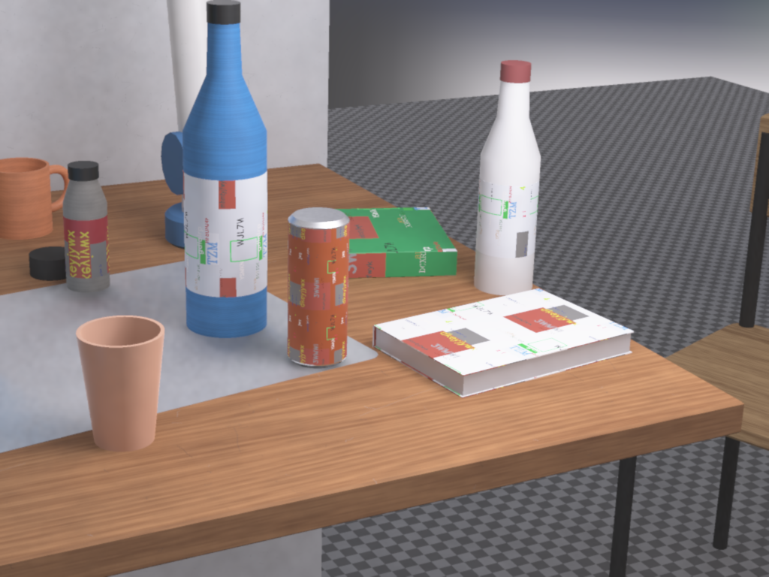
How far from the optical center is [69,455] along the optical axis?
108.5 cm

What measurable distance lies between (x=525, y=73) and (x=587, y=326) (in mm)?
260

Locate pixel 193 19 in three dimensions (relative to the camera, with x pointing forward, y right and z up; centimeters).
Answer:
(150.7, -20.1, 28.3)

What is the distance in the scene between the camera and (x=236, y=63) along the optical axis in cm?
126.1

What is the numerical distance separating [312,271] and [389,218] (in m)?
0.38

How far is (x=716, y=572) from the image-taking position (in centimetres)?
268.2

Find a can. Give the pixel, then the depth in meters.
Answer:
[318, 287], 1.227 meters

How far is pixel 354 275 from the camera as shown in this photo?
58.39 inches

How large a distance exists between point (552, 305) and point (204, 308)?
32.9 cm

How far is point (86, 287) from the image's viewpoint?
1.42 meters

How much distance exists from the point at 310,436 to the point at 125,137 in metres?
0.77

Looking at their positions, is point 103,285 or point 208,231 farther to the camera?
point 103,285

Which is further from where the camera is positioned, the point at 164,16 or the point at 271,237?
the point at 164,16

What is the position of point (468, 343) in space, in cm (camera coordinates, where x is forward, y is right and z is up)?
(126.5, 7.4, -4.9)

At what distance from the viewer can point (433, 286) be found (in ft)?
4.82

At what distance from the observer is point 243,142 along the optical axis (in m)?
1.26

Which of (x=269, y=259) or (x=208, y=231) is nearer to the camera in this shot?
(x=208, y=231)

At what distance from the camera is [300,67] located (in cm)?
186.3

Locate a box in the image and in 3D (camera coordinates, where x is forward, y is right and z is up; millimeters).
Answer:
(398,243), at (1507, 15, 47)
